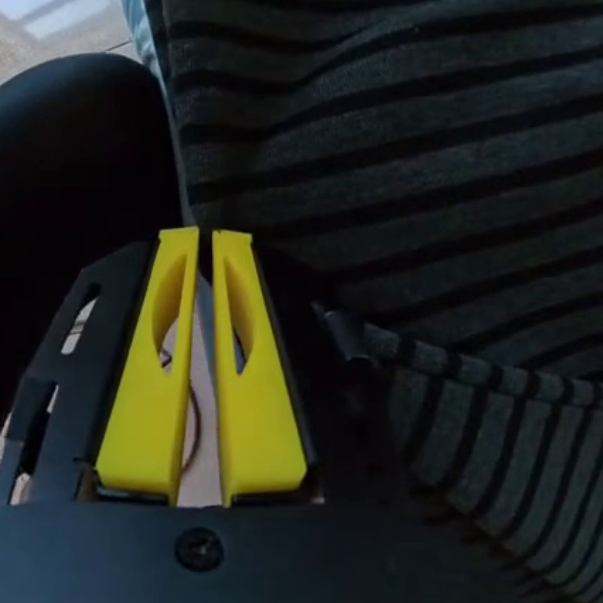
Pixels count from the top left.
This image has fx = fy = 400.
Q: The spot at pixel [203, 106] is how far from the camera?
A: 0.190 metres.
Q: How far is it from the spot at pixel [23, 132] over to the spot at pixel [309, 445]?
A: 0.216 metres.
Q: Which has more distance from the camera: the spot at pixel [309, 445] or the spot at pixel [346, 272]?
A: The spot at pixel [346, 272].
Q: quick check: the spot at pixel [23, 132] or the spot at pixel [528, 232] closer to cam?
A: The spot at pixel [23, 132].
